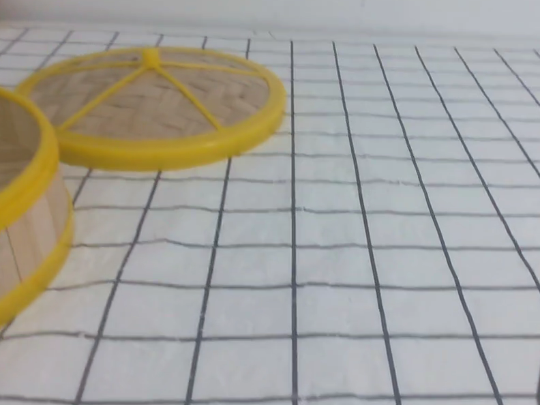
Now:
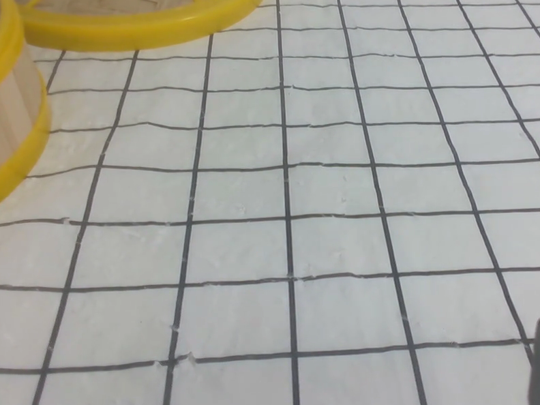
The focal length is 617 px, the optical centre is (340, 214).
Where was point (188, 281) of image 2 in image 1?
[194, 398]
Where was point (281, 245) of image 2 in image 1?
[287, 363]
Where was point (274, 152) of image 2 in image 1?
[283, 271]
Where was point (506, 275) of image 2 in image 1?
[505, 401]
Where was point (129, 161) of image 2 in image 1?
[146, 277]
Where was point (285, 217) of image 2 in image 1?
[291, 336]
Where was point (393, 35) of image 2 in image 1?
[398, 163]
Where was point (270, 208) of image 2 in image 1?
[277, 327]
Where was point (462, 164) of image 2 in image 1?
[463, 289]
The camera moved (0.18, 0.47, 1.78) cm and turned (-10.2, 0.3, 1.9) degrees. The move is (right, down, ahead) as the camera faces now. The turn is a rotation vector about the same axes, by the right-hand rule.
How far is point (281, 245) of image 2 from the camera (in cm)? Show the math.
Match in image 1: (287, 363)
Lens distortion: small
Corrected for the turn = (287, 363) rotated by (10.2, -0.3, -1.9) degrees = (288, 252)
Shift in x = 288 − 281 = 7 px, too small to triangulate
Depth ≈ 29.6 cm
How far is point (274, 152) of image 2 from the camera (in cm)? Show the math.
Match in image 1: (283, 271)
Lens distortion: small
Corrected for the turn = (283, 271) rotated by (10.2, -0.3, -1.9) degrees = (280, 163)
Shift in y = 163 − 152 = 11 px
Pixels from centre = 163 − 214 = -51 px
Depth = (focal length × move down − pixels from centre × move ahead) / shift = (617 × 0.47 − (-51) × 1.78) / 11 = (289.99 − (-90.78)) / 11 = 380.77 / 11 = 34.6 cm
